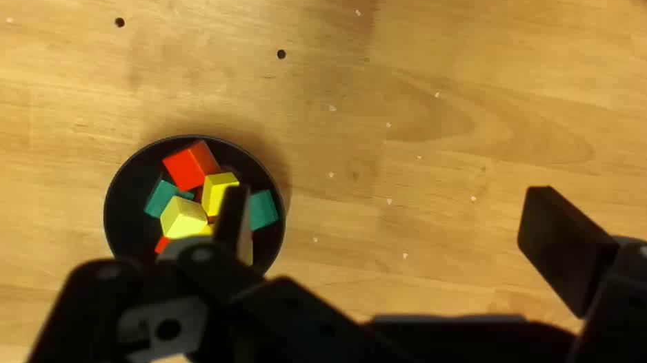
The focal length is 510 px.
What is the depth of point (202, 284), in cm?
10.4
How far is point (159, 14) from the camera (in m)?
0.493
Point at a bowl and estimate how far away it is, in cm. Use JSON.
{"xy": [134, 230], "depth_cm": 52.7}
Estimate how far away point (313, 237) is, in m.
0.566
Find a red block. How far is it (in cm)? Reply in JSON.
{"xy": [192, 164], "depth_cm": 48.1}
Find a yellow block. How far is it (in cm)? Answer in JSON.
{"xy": [210, 189], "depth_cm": 47.1}
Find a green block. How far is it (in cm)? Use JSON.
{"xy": [262, 207], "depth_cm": 50.5}
